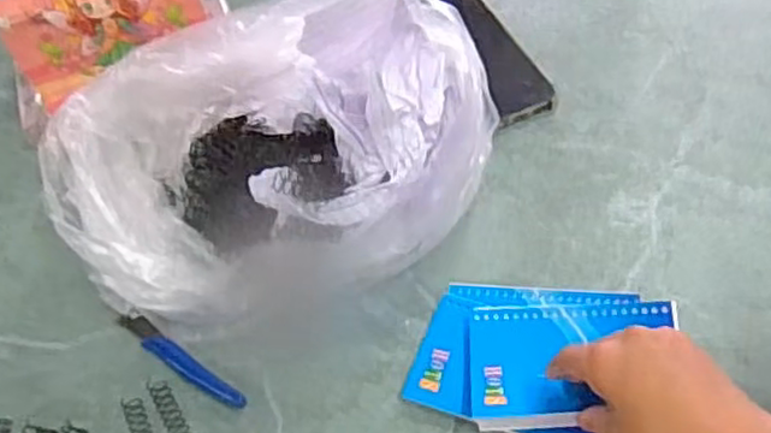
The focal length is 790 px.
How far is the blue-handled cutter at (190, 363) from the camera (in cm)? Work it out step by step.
Edge pixels: (120, 317), (242, 410)
Real span across the line of sight ≈ 10.3 cm
Span in the image = √((242 - 120)² + (410 - 317)²) = 153 px
Distance from the camera = focal length × real span / span in the image = 790 × 10.3 / 153 = 53.2 cm
